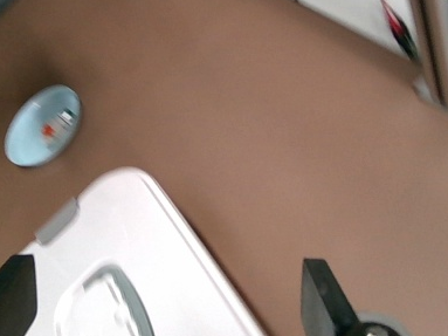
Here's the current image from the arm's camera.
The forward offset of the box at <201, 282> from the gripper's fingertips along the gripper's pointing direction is 229 mm.
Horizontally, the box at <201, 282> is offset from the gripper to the right.
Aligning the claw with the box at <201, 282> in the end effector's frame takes 11 mm to the right and 129 mm down.
